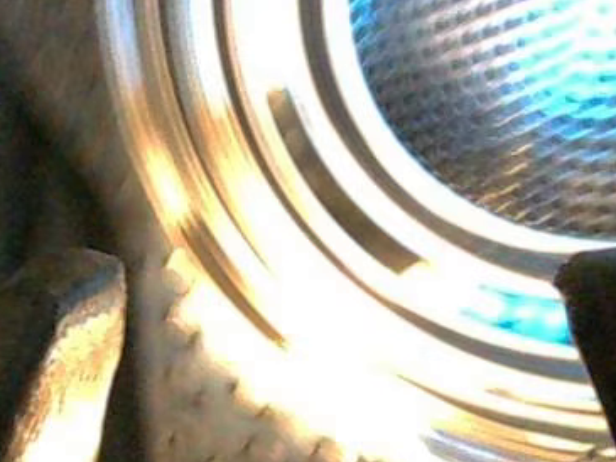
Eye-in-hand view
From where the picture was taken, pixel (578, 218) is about 44.3cm away.
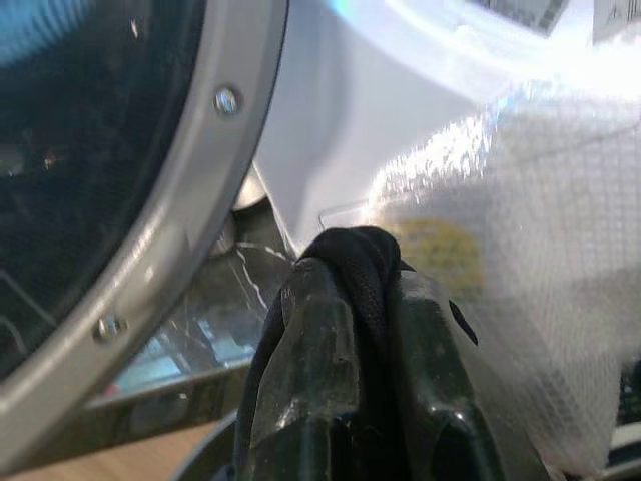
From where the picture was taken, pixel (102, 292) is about 12.3cm away.
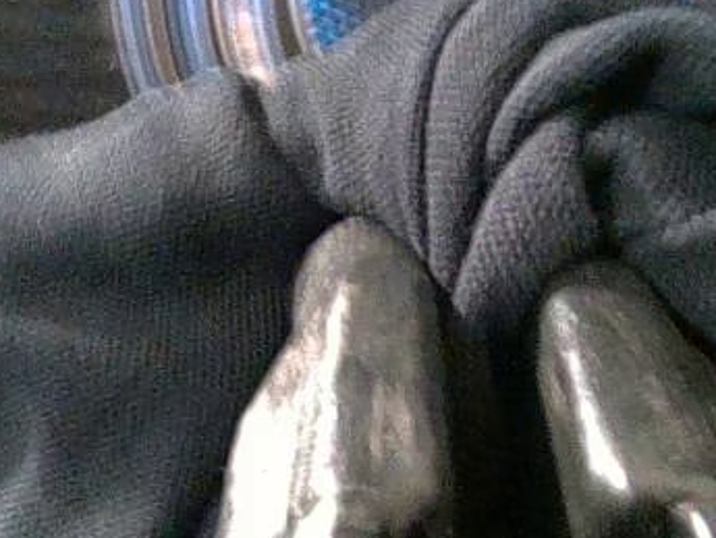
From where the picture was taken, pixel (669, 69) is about 7.5cm away.
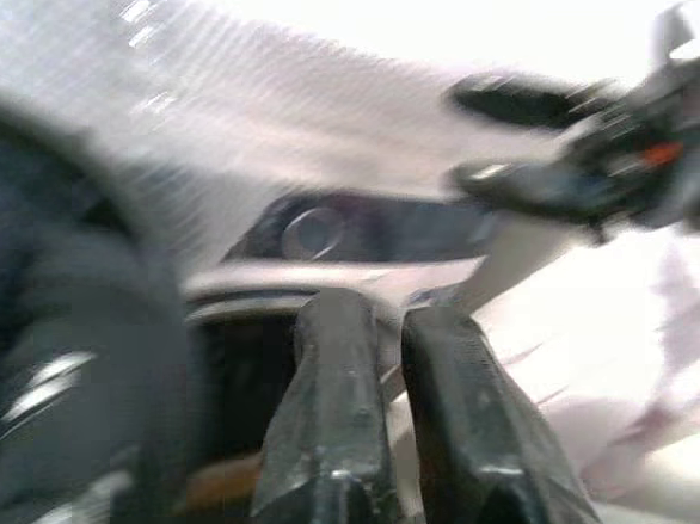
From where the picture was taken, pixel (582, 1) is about 31.8cm away.
